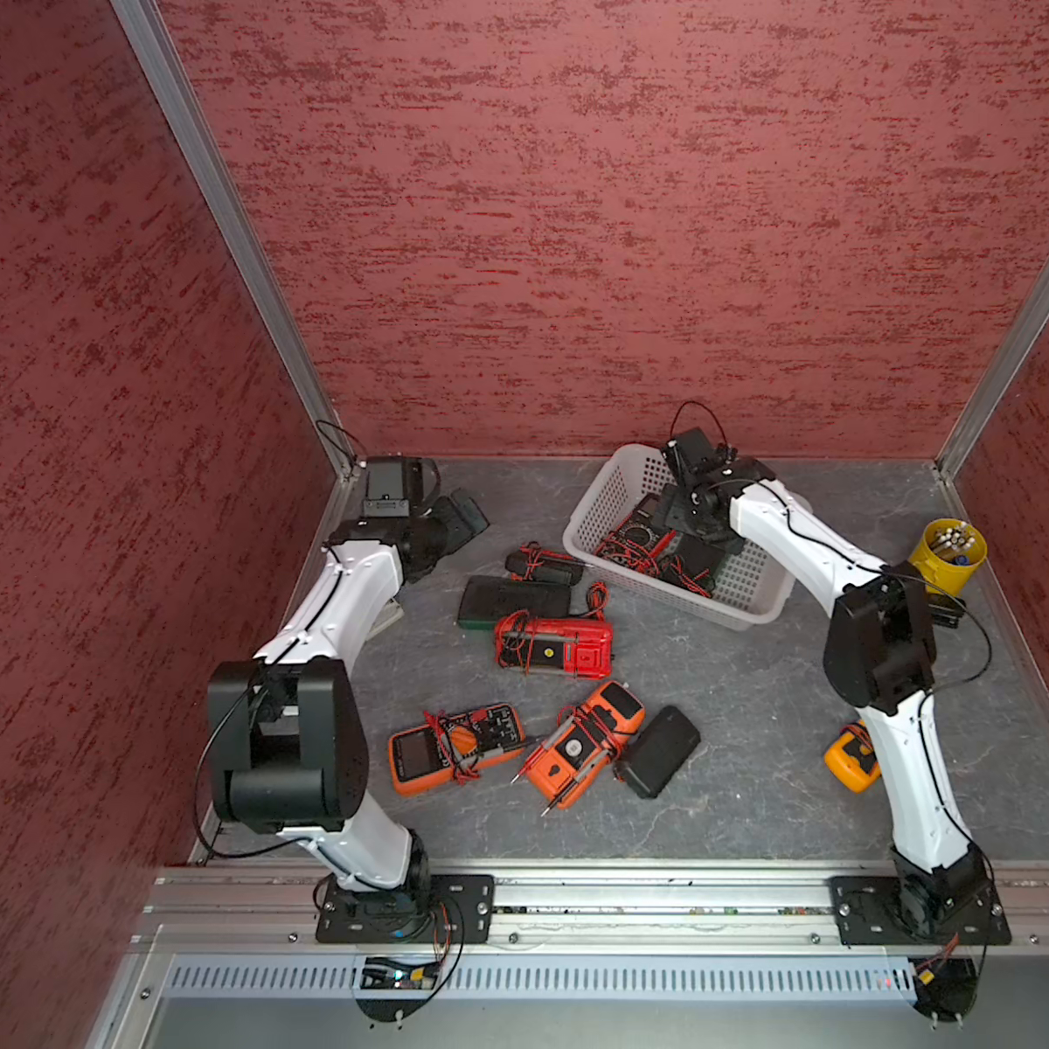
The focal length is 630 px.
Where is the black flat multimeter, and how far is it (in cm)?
(663, 746), 85.6 cm
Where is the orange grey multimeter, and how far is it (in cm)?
(435, 753), 82.9 cm
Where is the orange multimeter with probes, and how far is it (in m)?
(584, 739), 0.845 m
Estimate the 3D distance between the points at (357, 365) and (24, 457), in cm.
55.9
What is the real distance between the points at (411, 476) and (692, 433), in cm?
34.9
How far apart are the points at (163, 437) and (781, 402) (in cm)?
94.6
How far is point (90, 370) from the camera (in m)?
0.671
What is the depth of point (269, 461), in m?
1.016
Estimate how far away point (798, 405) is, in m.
1.173
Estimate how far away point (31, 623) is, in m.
0.605
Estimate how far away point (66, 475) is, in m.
0.642
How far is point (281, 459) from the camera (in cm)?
105.2
